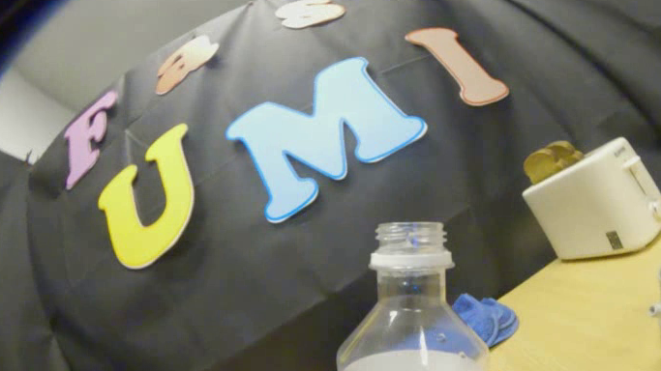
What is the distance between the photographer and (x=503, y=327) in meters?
0.340

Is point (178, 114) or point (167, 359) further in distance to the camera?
point (178, 114)

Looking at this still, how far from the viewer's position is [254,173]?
0.659 meters

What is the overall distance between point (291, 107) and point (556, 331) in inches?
27.69

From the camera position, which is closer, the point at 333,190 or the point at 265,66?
the point at 333,190

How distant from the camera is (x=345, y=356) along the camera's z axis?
0.332ft

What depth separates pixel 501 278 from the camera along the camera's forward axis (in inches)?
19.80

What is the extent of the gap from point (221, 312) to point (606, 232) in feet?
2.382

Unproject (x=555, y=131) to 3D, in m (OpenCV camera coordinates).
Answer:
(0.522, -0.179, 0.595)

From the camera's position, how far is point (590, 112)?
22.45 inches

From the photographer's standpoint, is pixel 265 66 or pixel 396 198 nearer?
pixel 396 198

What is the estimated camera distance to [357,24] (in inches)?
31.03

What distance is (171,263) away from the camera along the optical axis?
62.9 cm

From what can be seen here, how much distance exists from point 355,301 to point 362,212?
7.66 inches

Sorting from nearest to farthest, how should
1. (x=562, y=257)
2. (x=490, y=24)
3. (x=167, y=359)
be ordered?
(x=562, y=257), (x=167, y=359), (x=490, y=24)

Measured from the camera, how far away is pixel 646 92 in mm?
426

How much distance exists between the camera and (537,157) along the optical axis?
45.3 centimetres

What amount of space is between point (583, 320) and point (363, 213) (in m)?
0.432

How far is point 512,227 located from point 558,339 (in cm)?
32.1

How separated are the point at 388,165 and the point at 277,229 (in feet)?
0.861

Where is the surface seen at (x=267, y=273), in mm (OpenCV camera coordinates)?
(-130, 190, 581)

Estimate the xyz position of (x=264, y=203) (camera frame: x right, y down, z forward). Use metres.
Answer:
(-0.137, 0.037, 0.630)

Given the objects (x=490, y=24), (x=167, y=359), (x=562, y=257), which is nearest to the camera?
(x=562, y=257)
